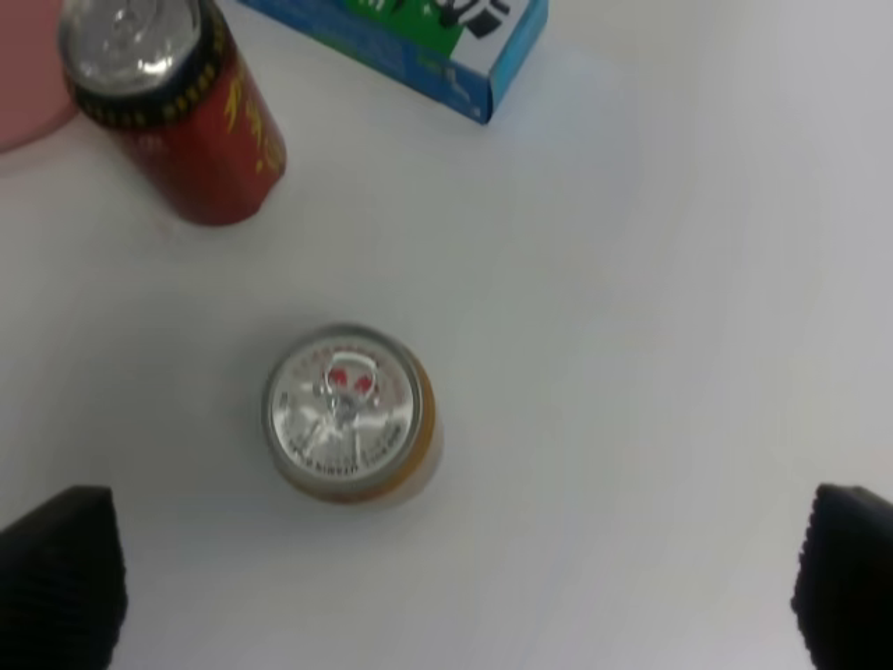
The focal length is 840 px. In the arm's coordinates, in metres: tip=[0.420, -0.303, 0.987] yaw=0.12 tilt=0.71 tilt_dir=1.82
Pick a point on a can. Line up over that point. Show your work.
Can: at (156, 70)
Where the gripper would land: (519, 595)
Gap right in the image ≈ -0.123 m
Gap up in the image ≈ 0.182 m
Image right, in the arm's axes = (cos(yaw), sin(yaw)) = (cos(0.12), sin(0.12)) = (0.993, 0.120)
Image up, in the arm's axes = (-sin(yaw), cos(yaw)) = (-0.120, 0.993)
Move = gap right · image right + gap up · image up = -0.123 · (0.993, 0.120) + 0.182 · (-0.120, 0.993) = (-0.144, 0.166) m
New position = tip + move = (0.420, -0.303) + (-0.144, 0.166) = (0.276, -0.137) m
Distance to move = √((-0.144)² + 0.166²) = 0.220 m
Already lined up (within 0.02 m)? 0.220 ≥ 0.02, so no
